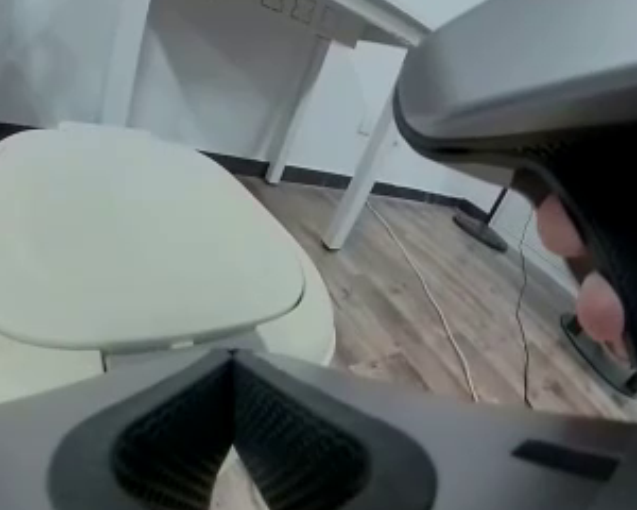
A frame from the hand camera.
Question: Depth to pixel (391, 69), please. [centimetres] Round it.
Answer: 146 centimetres

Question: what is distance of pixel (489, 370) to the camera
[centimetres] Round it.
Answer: 97 centimetres

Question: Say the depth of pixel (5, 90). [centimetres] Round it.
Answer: 64 centimetres

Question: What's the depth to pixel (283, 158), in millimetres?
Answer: 1369 millimetres

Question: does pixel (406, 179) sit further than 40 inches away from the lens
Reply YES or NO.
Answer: YES

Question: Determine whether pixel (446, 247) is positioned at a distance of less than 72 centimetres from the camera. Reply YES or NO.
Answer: NO

